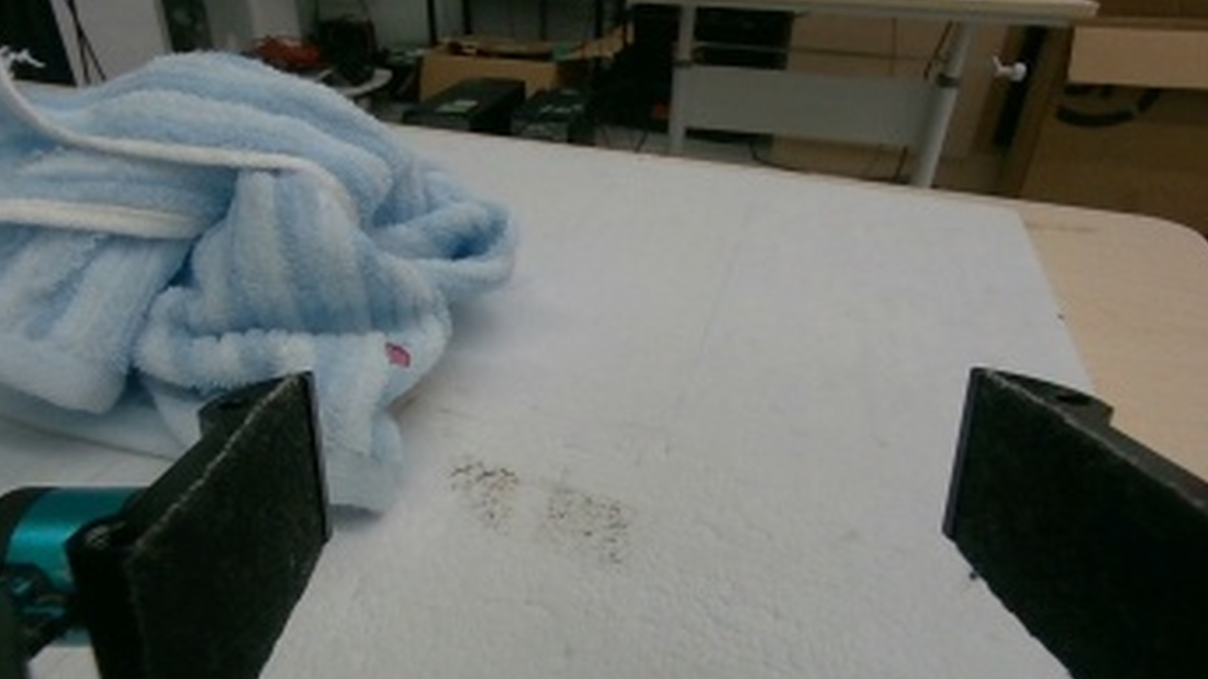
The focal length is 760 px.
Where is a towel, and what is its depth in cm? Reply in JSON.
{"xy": [145, 260], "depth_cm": 19.9}
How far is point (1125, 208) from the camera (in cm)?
192.2
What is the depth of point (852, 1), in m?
1.283
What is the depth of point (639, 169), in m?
0.418
